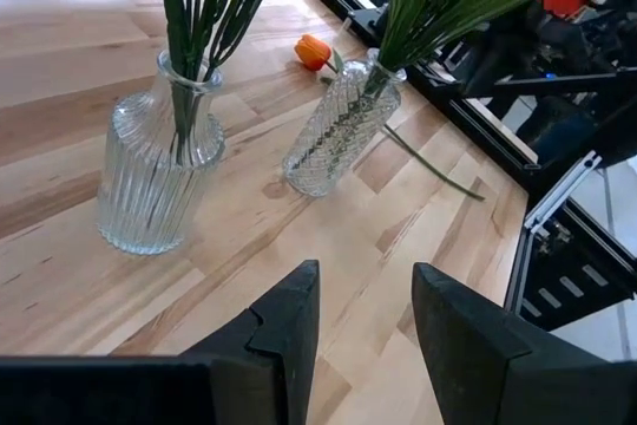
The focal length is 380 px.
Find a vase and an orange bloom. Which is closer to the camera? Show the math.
Vase: pixel (164, 142), depth: about 19.1 cm
Orange bloom: pixel (314, 52), depth: about 47.4 cm
Comparison: 19.1 < 47.4
Closer: vase
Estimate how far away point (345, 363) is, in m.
0.274
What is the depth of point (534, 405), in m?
0.052
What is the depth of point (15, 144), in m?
0.241
